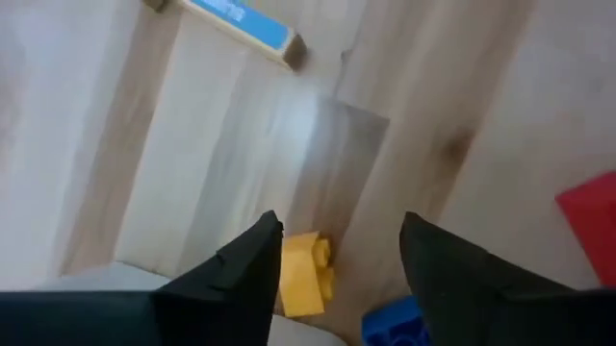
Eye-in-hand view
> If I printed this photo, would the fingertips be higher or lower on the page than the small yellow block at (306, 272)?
Higher
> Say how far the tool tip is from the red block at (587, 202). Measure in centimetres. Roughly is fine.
12 cm
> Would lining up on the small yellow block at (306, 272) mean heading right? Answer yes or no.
No
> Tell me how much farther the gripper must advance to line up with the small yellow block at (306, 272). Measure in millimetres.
26 mm
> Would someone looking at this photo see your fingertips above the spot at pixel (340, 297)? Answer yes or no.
Yes
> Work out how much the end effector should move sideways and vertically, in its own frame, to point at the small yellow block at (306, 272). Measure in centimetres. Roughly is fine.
Left by 1 cm and down by 4 cm
